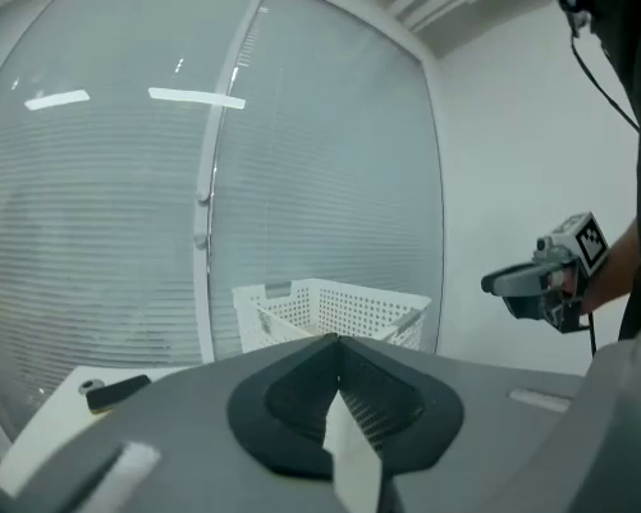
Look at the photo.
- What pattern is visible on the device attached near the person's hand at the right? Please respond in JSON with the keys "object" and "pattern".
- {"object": "device near the person's hand", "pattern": "black and white square fiducial marker"}
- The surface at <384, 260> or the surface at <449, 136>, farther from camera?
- the surface at <449, 136>
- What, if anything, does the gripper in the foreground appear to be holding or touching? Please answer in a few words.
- A thin white object
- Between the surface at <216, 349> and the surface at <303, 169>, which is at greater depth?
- the surface at <303, 169>
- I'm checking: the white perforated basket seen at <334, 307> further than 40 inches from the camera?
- nope
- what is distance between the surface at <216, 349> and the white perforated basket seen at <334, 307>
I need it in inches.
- ~13.8 inches
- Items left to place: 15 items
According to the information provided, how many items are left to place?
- There are 15 items left to place.
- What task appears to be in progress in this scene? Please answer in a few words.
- Manipulating objects with hand-held grippers
